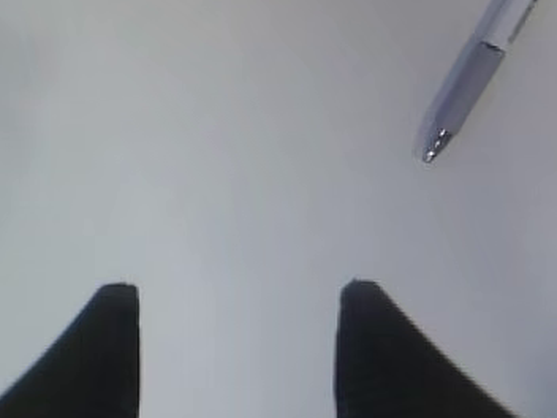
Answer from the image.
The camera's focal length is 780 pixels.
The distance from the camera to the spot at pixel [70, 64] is 344 millimetres.
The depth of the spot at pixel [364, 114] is 345 millimetres.
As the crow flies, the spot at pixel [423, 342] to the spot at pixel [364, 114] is 252 millimetres.
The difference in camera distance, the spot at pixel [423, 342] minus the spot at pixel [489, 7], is -235 millimetres.
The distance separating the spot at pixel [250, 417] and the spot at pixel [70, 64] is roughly 182 millimetres.
